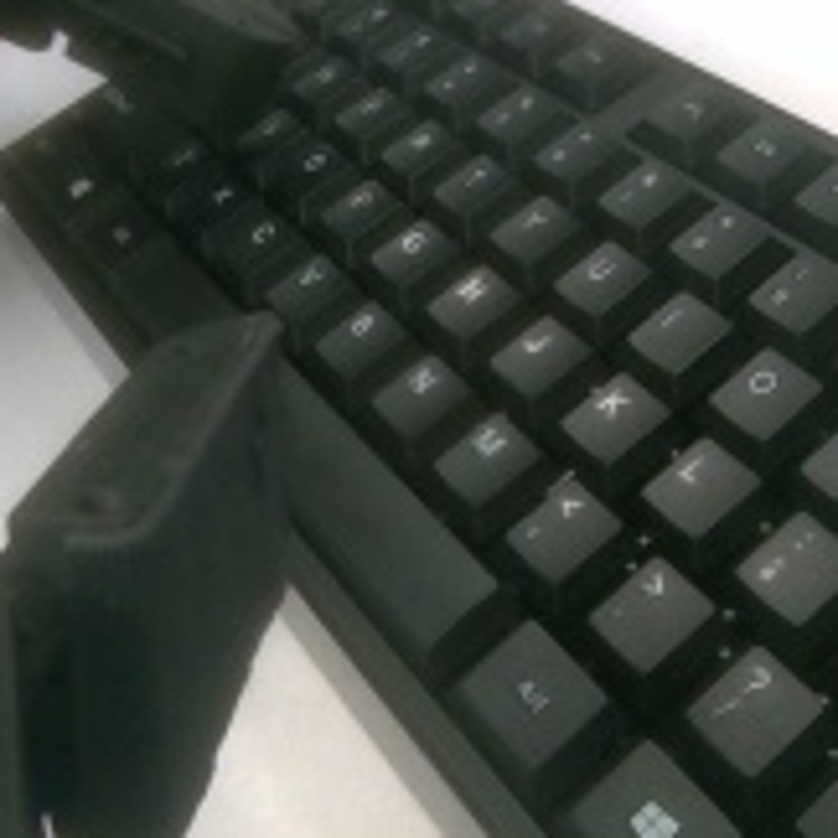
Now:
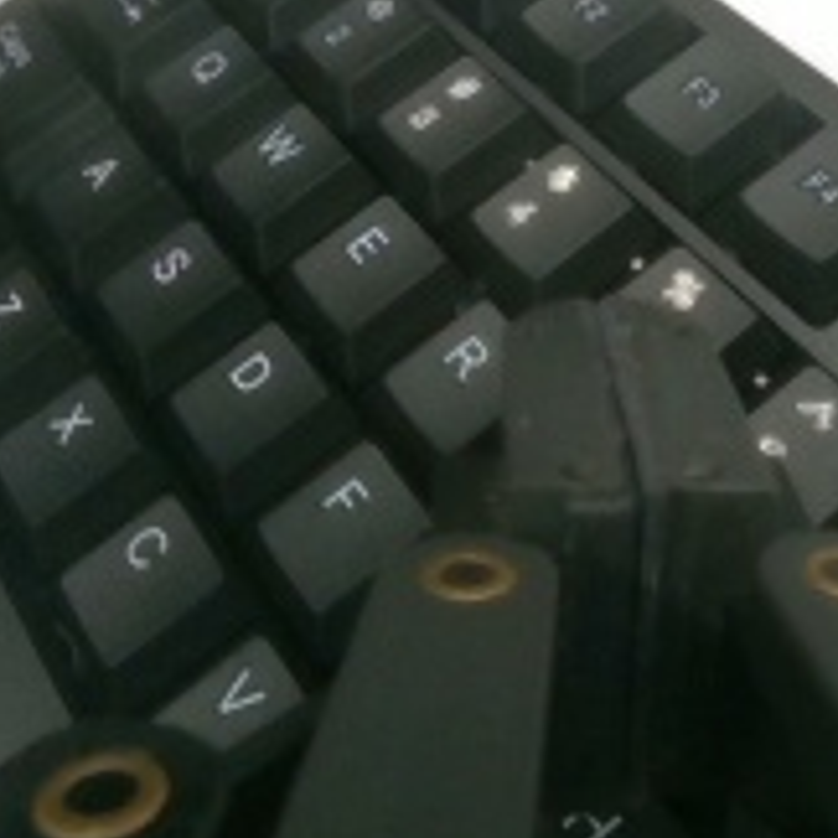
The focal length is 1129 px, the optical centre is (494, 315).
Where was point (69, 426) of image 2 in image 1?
[222, 196]
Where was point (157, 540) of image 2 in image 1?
[269, 230]
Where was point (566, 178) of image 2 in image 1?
[470, 68]
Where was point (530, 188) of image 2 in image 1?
[452, 74]
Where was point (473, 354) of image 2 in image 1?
[423, 141]
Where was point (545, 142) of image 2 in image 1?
[461, 58]
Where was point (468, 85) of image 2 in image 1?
[422, 39]
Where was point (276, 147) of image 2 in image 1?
[324, 75]
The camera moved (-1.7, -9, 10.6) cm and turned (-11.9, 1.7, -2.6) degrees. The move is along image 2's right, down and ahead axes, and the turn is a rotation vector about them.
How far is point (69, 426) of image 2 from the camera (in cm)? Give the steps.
In image 1: (222, 196)
Lens distortion: small
Corrected for the turn = (222, 196) rotated by (11.9, -1.7, 2.6) degrees = (184, -66)
Parallax in y = -66 − 426 = -492 px
Pixels from centre = -66 − 315 = -381 px
Depth = (focal length × move down − pixels from centre × move ahead) / parallax = (1129 × (-9) − (-381) × 10.6) / (-492) = (-10161 − (-4038.6)) / (-492) = -6122.4 / (-492) = 12.4 cm
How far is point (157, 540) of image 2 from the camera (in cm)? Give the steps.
In image 1: (269, 230)
Lens distortion: small
Corrected for the turn = (269, 230) rotated by (11.9, -1.7, 2.6) degrees = (234, -26)
Parallax in y = -26 − 540 = -566 px
Pixels from centre = -26 − 315 = -341 px
Depth = (focal length × move down − pixels from centre × move ahead) / parallax = (1129 × (-9) − (-341) × 10.6) / (-566) = (-10161 − (-3614.6)) / (-566) = -6546.4 / (-566) = 11.6 cm
